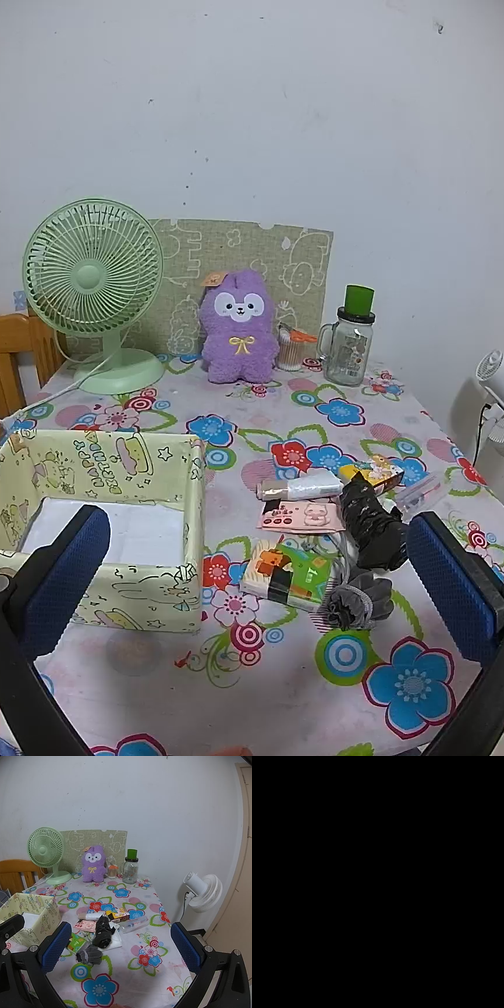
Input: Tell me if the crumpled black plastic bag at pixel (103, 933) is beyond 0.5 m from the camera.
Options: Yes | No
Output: No
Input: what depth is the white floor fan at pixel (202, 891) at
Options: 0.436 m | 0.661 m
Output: 0.661 m
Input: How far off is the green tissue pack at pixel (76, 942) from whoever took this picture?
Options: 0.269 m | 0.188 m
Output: 0.269 m
